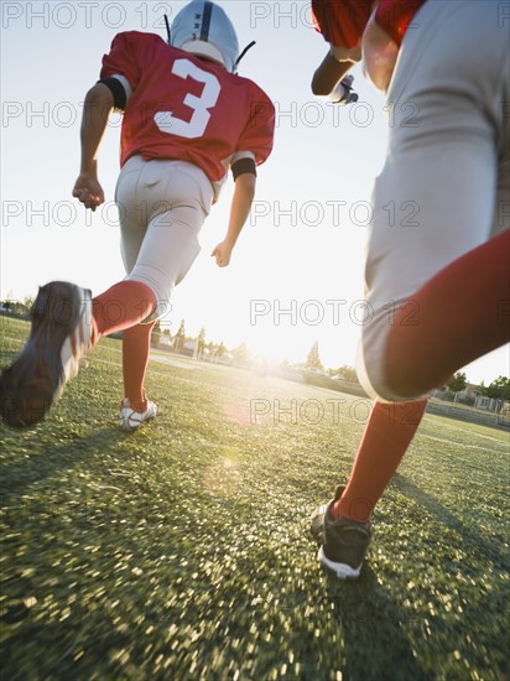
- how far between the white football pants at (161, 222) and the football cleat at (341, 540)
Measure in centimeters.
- 87.9 centimeters
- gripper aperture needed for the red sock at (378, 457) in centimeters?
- 8.1 centimeters
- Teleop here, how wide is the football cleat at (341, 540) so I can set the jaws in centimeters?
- 10.0 centimeters
